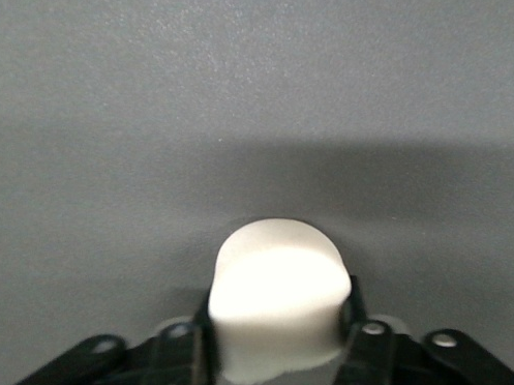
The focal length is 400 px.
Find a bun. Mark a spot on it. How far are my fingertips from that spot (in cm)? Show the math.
Where the fingertips would meet: pixel (287, 315), depth ≈ 16.4 cm
Bun: pixel (278, 299), depth ≈ 12.3 cm
Ahead = object depth − fingertip depth = 12.3 − 16.4 = -4.1 cm
Right of the fingertips ≈ 0.0 cm
Down from the fingertips ≈ -2.1 cm
Total distance = √(ahead² + right² + down²) = √((-4.1)² + 0.0² + (-2.1)²) = 4.6 cm
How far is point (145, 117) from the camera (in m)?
0.152
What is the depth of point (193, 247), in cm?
16.0
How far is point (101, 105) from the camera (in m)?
0.151
